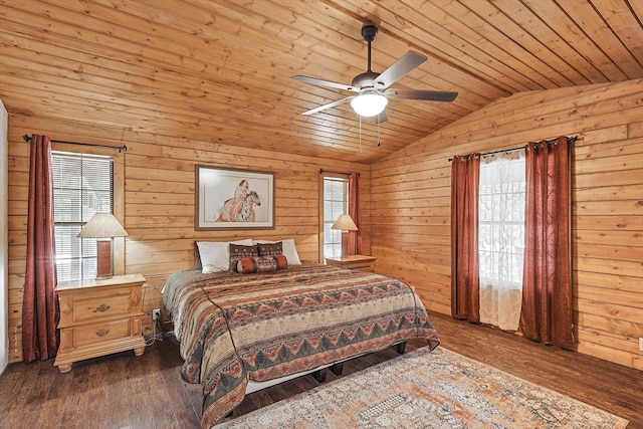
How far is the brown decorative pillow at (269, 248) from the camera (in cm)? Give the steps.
Edge pixels: (257, 250), (282, 247)
Real size ≈ 32.5 cm
Apparent size = √((282 − 257)² + (250 − 247)²) = 25 px
Focal length ≈ 320 px
Distance = focal length × real size ÷ apparent size = 320 × 32.5 ÷ 25 = 416.0 cm
